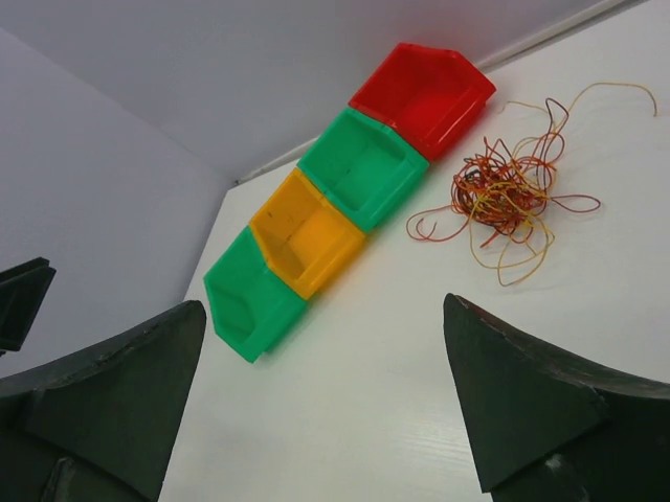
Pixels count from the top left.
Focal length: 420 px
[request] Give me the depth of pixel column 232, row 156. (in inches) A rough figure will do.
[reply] 37 inches
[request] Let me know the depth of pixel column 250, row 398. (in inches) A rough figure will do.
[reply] 23 inches
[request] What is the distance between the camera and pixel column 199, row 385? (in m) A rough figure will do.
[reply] 0.68 meters
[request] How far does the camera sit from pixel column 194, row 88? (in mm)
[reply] 769 millimeters
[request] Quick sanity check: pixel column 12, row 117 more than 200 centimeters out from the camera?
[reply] Nope
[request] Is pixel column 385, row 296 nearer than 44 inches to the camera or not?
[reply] Yep
